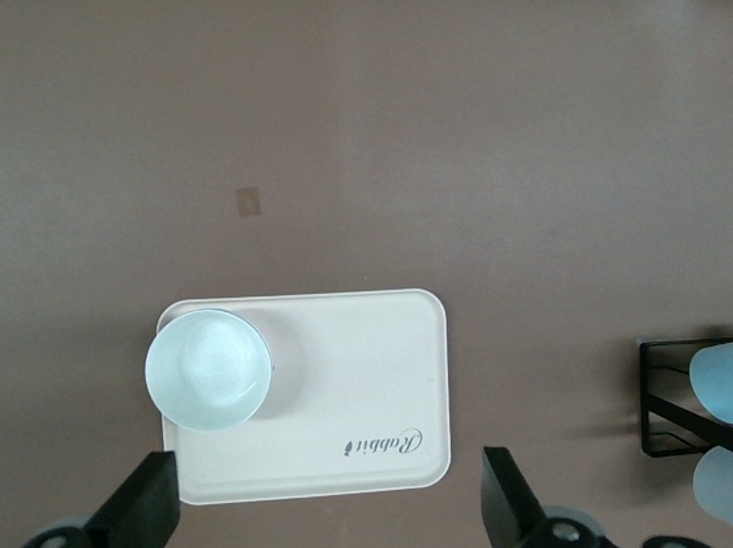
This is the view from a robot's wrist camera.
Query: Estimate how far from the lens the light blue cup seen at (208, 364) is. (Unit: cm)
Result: approx. 53.2 cm
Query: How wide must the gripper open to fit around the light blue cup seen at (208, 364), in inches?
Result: approx. 4.7 in
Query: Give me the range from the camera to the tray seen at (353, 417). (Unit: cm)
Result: approx. 56.2 cm
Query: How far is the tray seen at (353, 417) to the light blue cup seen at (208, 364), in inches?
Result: approx. 6.5 in
